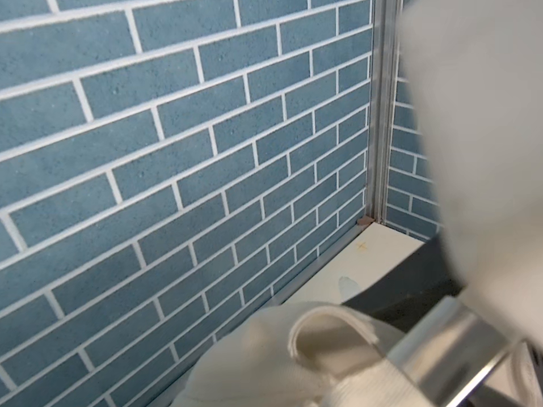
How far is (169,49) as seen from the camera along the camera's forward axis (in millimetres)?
396

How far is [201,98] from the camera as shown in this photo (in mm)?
439

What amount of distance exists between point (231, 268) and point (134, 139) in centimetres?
23.9

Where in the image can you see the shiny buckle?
(453,354)

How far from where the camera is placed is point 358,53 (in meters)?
0.619

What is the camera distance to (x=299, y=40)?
0.518m

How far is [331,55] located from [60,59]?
0.370m

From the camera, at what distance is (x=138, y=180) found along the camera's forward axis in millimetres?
414

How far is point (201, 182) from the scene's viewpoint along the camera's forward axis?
18.69 inches

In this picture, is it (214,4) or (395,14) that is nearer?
(214,4)

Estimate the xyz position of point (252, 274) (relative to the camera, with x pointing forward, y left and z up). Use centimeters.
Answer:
(60.4, 2.7, -10.8)

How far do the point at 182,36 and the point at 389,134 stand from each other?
1.465 ft

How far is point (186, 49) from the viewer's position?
0.408m

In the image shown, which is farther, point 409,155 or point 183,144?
point 409,155

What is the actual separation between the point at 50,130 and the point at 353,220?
0.576m

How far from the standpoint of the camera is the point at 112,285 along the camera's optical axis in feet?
1.398

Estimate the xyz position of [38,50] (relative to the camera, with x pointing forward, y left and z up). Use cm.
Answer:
(32.0, 18.1, 11.2)

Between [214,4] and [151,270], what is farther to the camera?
[151,270]
